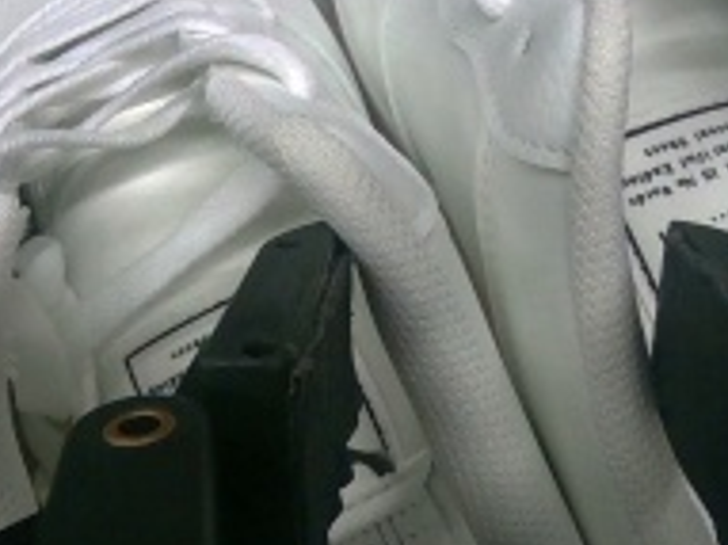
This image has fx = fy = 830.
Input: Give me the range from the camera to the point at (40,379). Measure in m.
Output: 0.142 meters.
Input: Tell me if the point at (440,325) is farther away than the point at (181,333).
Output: No.
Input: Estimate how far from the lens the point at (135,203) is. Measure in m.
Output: 0.157 meters.
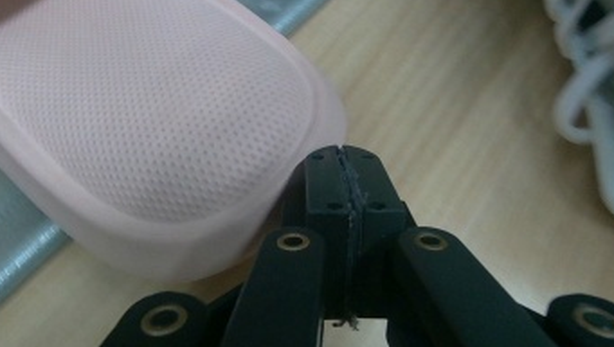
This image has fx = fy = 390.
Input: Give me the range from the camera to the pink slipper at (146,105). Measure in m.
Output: 0.101 meters.
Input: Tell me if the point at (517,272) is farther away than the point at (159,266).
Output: Yes.
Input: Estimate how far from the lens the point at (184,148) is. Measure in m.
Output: 0.096 meters.
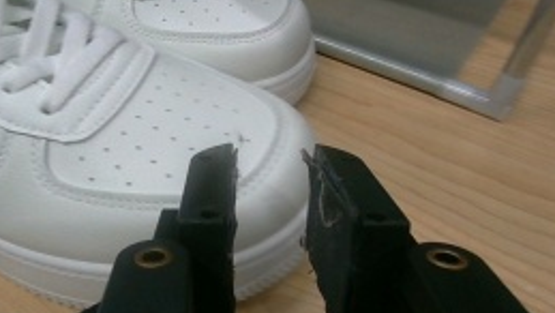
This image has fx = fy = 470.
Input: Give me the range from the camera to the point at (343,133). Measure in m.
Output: 0.245 meters.
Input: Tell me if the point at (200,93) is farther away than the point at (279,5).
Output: No.
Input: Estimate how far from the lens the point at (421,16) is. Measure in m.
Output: 0.321 meters.
